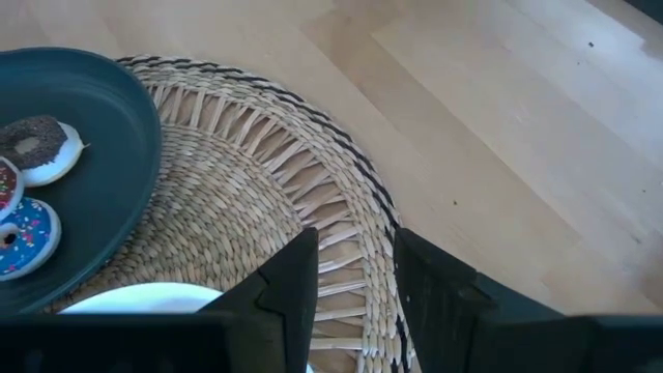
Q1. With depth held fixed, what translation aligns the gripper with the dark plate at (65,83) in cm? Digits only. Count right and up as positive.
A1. -20.9, 4.1

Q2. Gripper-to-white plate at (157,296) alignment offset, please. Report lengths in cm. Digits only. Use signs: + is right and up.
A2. -10.5, -6.4

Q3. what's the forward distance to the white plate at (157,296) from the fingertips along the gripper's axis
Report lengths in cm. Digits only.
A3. 5.3

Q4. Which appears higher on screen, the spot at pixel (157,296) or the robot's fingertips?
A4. the robot's fingertips

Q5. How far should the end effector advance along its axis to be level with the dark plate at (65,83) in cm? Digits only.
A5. 16.2

